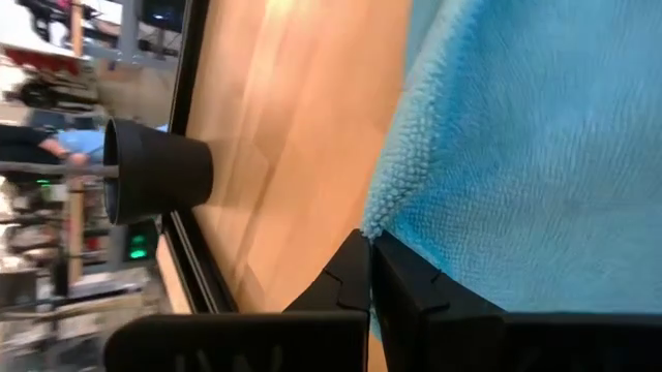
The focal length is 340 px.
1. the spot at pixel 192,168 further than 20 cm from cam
yes
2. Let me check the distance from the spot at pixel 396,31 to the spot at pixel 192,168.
The segment joining the spot at pixel 396,31 and the spot at pixel 192,168 has a length of 28 cm.
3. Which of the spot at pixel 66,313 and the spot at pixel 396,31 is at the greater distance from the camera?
Checking the spot at pixel 66,313 against the spot at pixel 396,31, the farther from the camera turns out to be the spot at pixel 66,313.
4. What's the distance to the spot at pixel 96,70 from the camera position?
The distance from the camera to the spot at pixel 96,70 is 324 cm.
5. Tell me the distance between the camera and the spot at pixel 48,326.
The depth of the spot at pixel 48,326 is 319 cm.
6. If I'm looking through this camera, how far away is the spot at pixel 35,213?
The distance between the lens and the spot at pixel 35,213 is 290 cm.
